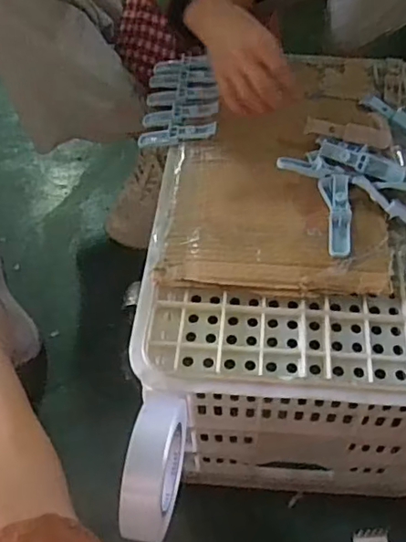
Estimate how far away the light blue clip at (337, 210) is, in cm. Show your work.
Edge pixels: (333, 173), (341, 258)
True size: about 9.0 cm
Size in the image = sqrt((341 - 333)^2 + (258 - 173)^2) = 85 px
Focal length: about 570 px
Distance from the camera = focal length * true size / size in the image = 570 * 9.0 / 85 = 60.4 cm
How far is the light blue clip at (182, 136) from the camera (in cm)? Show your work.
Edge pixels: (138, 142), (217, 127)
True size: about 9.9 cm
Size in the image = sqrt((217 - 138)^2 + (142 - 127)^2) = 80 px
Distance from the camera = focal length * true size / size in the image = 570 * 9.9 / 80 = 70.5 cm
